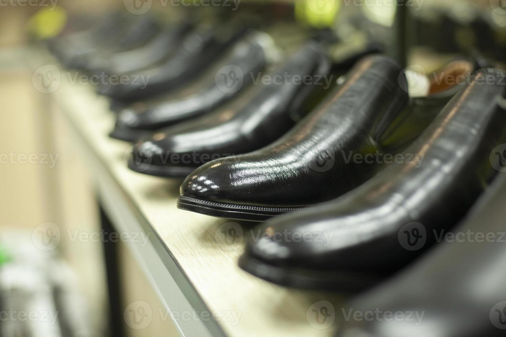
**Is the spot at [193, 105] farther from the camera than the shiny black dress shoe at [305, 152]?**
Yes

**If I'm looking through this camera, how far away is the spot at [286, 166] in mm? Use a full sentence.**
The camera's distance to the spot at [286, 166] comes out to 737 millimetres.

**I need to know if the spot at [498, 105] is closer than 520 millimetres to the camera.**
No

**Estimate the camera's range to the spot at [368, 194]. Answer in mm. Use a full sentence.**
The spot at [368, 194] lies at roughly 634 millimetres from the camera.

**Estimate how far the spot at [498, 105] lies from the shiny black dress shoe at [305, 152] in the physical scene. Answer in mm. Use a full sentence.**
In the real scene, the shiny black dress shoe at [305, 152] and the spot at [498, 105] are separated by 180 millimetres, point to point.

